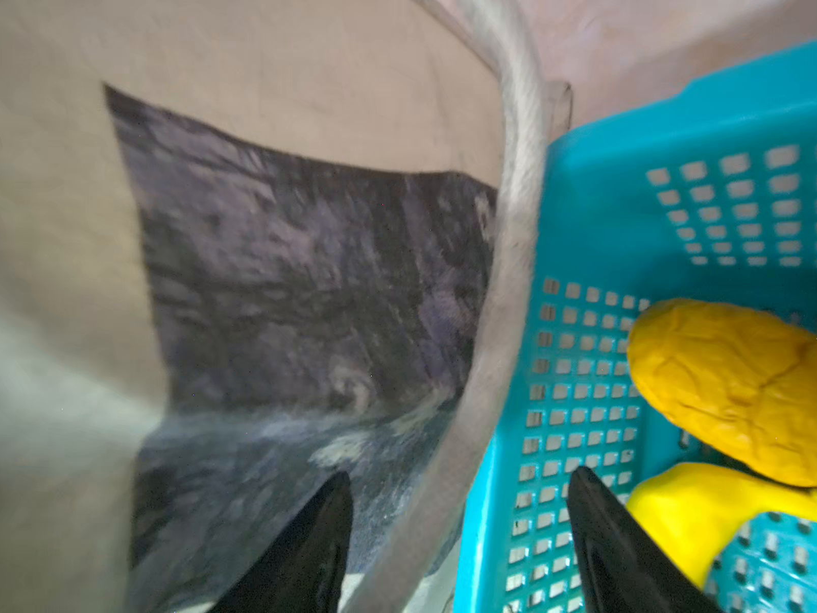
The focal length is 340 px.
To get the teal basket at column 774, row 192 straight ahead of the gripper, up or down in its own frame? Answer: up
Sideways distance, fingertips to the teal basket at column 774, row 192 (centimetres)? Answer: 10.3 cm to the right
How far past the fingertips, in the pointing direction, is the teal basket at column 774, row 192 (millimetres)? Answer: 49 mm
